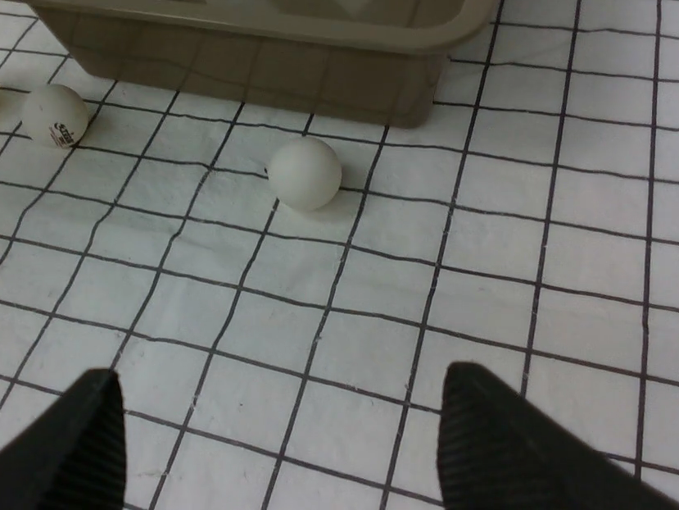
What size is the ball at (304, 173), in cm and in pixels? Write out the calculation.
Actual size ≈ 3.9 cm
Endpoints: (285, 144), (325, 204)
Size in the image = √((325 − 285)² + (204 − 144)²) = 72 px
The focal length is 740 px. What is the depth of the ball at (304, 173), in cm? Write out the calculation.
Depth = focal length × actual size ÷ size in the image = 740 × 3.9 ÷ 72 = 40.1 cm
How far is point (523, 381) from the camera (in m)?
0.333
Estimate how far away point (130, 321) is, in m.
0.388
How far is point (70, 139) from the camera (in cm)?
46.3
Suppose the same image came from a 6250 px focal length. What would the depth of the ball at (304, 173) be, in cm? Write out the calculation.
Depth = focal length × actual size ÷ size in the image = 6250 × 3.9 ÷ 72 = 338.5 cm
